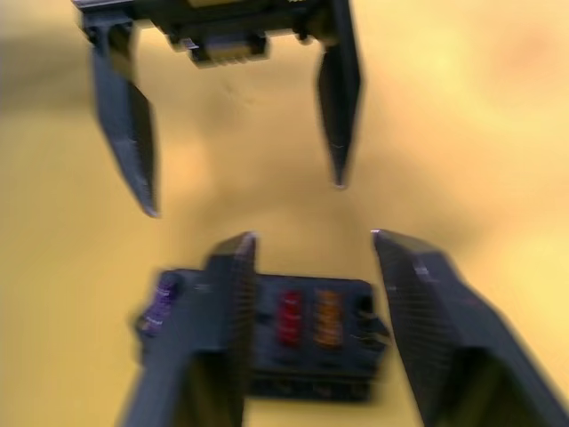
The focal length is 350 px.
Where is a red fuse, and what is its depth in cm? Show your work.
Pixel: (289, 324)
Opposite edges: (288, 346), (290, 291)
Size in pixels = √((290 - 288)² + (346 - 291)²) = 55 px
Actual size ≈ 2.1 cm
Distance = focal length · actual size / size in pixels = 350 · 2.1 / 55 = 13.4 cm
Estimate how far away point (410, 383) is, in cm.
7.8
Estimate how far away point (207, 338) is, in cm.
6.1
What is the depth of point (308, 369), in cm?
13.0
